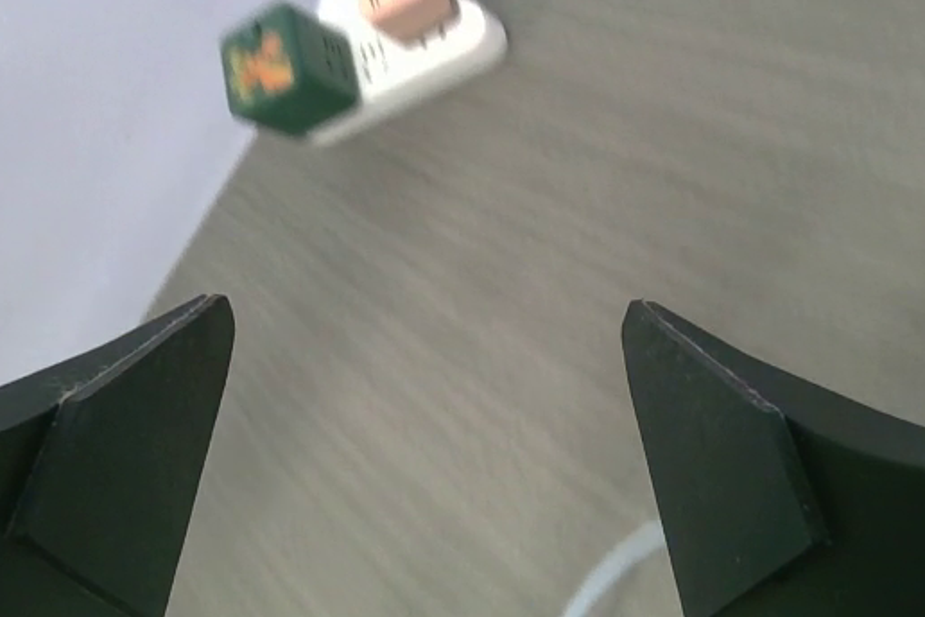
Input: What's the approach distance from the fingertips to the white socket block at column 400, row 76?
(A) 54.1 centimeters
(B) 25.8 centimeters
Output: (B) 25.8 centimeters
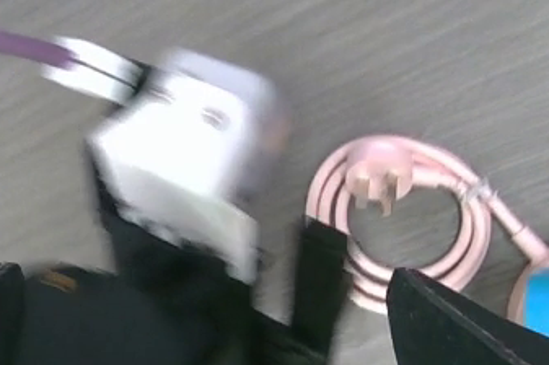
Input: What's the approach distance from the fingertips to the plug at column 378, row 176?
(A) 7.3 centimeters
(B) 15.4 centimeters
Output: (B) 15.4 centimeters
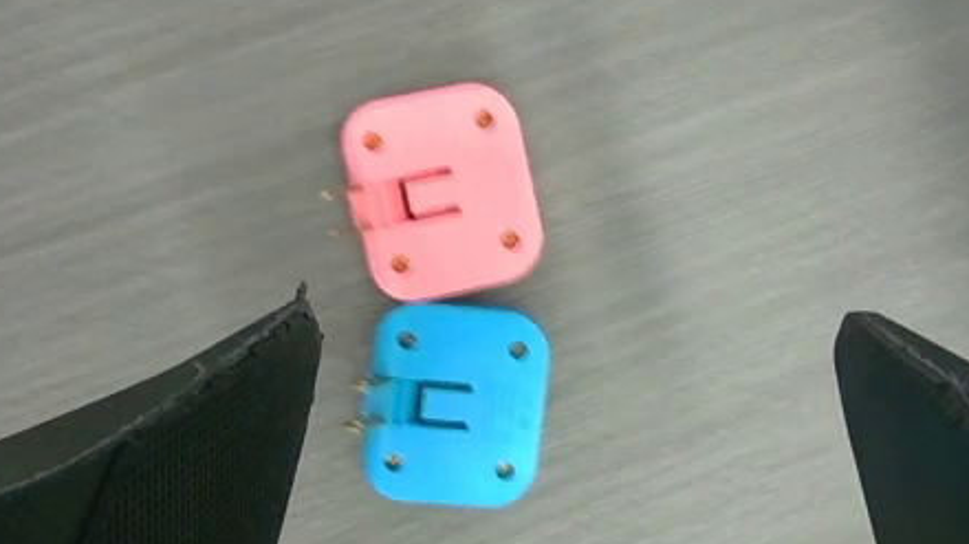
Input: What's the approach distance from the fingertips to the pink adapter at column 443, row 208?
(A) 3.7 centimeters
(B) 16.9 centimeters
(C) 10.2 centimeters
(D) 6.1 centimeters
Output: (C) 10.2 centimeters
